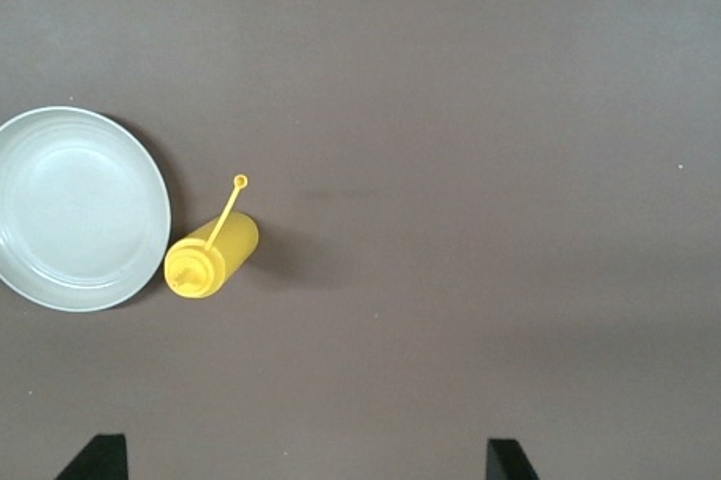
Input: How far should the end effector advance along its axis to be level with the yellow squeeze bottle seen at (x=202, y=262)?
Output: ~29.1 cm
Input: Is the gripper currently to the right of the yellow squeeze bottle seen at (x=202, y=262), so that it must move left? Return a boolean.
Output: True
